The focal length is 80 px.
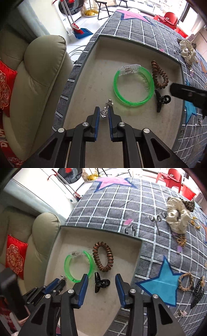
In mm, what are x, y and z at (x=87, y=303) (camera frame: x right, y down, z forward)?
(-33, 112, 164)

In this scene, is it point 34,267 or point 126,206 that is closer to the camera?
point 126,206

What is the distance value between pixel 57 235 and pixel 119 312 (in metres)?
0.253

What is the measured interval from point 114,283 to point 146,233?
0.130m

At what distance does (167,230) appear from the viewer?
0.139 metres

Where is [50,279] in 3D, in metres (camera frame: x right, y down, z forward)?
(-0.158, 0.074, 0.203)

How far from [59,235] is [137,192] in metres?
0.286

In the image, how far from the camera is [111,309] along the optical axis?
14.7 cm

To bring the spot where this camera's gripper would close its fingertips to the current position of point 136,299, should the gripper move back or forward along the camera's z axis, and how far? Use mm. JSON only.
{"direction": "back", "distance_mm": 68}

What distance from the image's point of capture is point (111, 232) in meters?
0.147

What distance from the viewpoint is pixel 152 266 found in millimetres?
140

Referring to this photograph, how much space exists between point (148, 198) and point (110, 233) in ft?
0.622

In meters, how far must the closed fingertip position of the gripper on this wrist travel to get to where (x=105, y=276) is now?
0.035

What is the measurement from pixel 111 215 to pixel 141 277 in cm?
16.7

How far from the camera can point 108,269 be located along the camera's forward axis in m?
0.152

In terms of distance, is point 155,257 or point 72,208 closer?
point 155,257

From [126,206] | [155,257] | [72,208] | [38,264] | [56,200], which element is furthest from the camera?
[72,208]

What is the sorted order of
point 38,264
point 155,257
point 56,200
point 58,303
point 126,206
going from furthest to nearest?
point 56,200 > point 38,264 > point 126,206 > point 155,257 > point 58,303

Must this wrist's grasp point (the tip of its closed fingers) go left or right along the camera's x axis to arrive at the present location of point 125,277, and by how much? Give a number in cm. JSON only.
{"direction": "right", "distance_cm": 4.8}

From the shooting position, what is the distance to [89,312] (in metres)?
0.159

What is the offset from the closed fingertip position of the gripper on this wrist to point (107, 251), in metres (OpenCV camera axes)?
(0.012, -0.045, 0.030)

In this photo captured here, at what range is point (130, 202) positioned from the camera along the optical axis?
7.11 inches

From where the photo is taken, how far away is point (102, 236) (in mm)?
168

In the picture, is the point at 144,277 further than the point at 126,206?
No

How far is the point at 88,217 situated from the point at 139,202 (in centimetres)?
15.6

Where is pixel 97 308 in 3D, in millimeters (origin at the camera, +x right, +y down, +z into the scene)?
(-9, 121, 156)

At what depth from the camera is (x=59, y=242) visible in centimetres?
20.6
